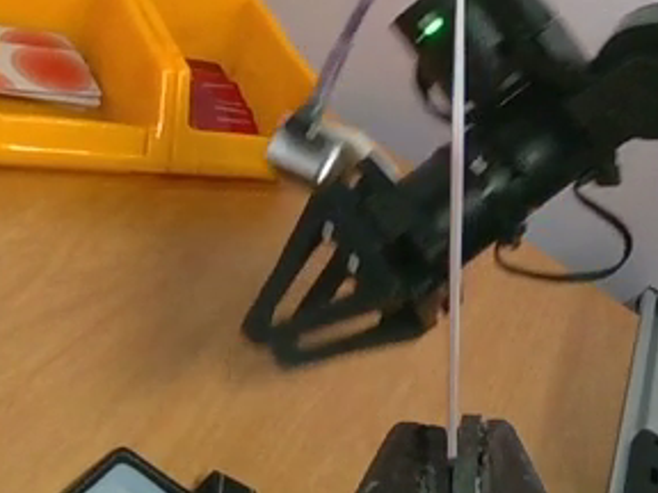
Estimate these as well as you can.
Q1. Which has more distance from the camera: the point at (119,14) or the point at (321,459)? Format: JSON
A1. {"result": "point at (119,14)"}

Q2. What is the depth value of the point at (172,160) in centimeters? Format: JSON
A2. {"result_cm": 59.8}

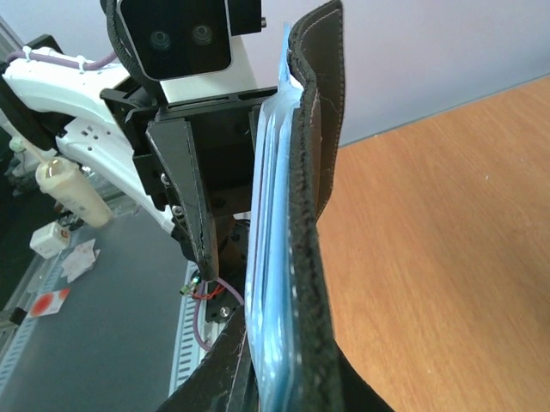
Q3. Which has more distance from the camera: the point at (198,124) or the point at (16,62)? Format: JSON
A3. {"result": "point at (16,62)"}

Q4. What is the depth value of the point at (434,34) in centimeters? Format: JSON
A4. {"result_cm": 64.3}

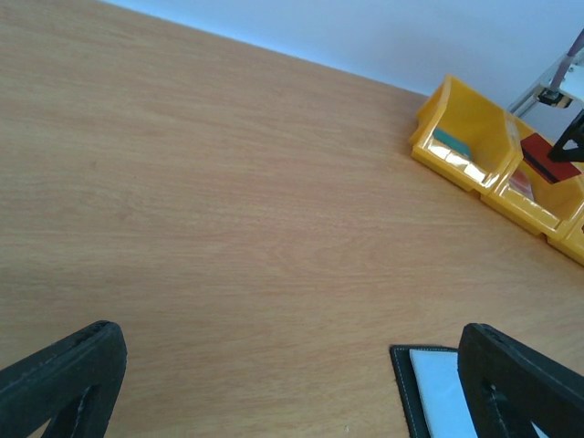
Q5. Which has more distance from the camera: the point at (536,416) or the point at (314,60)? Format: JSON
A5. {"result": "point at (314,60)"}

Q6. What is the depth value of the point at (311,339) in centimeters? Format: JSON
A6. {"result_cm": 27.5}

